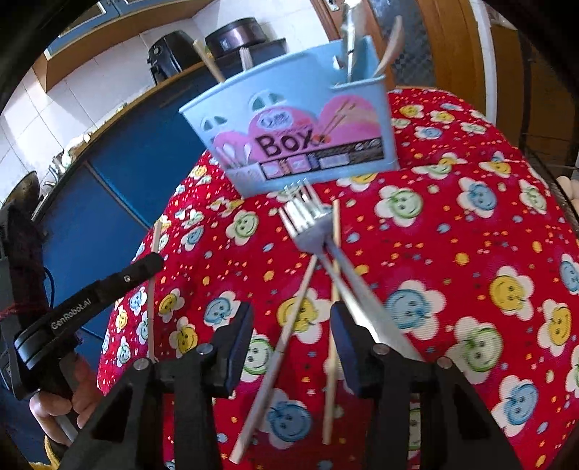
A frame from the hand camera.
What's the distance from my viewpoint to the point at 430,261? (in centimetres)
I'd estimate 13 cm.
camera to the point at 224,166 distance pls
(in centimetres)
Roughly 22 cm from the viewpoint.
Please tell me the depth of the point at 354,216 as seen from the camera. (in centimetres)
18 cm, roughly.
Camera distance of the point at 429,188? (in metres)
I'd say 0.15 m.
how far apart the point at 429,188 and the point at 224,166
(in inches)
My estimate is 8 in.
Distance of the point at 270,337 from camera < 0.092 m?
No.
